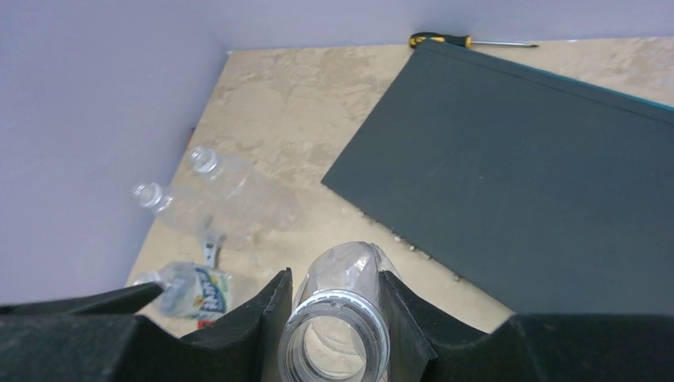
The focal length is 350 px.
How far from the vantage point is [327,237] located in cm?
54.8

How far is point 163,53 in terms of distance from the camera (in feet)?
2.333

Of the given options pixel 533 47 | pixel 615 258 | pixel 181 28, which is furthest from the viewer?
pixel 181 28

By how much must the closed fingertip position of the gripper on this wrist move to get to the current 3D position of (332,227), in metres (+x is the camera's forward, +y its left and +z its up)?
(0.405, 0.014, -0.015)

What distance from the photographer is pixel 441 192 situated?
1.490ft

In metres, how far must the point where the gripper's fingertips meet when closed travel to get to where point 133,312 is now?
0.178

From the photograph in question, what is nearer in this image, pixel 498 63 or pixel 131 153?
pixel 498 63

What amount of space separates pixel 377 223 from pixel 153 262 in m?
0.468

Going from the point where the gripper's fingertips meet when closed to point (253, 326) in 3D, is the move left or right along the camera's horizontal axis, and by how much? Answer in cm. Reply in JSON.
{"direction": "left", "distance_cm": 1.9}

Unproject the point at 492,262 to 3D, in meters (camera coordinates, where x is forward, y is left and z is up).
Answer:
(0.401, -0.174, -0.078)

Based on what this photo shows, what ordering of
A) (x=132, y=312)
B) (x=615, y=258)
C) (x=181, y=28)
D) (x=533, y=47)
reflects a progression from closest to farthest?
(x=132, y=312) < (x=615, y=258) < (x=533, y=47) < (x=181, y=28)

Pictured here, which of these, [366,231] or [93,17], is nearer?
[366,231]

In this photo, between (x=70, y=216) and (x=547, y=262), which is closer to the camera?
(x=547, y=262)

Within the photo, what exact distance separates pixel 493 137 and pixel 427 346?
43.9 cm

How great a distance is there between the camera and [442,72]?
517mm

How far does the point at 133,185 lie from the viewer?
70.4 cm

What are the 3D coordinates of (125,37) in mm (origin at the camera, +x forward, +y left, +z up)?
(643, 411, 296)

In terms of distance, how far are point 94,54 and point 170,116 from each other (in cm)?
17.4

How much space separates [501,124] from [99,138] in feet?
2.256

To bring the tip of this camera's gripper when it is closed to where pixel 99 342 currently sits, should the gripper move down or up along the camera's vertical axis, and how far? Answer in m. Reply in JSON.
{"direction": "up", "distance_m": 0.022}

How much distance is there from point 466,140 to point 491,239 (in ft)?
0.456

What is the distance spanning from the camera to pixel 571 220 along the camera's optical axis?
384 millimetres

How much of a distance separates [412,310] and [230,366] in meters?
0.053

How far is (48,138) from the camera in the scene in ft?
1.872

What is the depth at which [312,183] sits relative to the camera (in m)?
0.596

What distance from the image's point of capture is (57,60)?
1.848 ft

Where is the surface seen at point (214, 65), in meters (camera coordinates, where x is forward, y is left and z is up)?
(0.821, 0.306, 0.309)
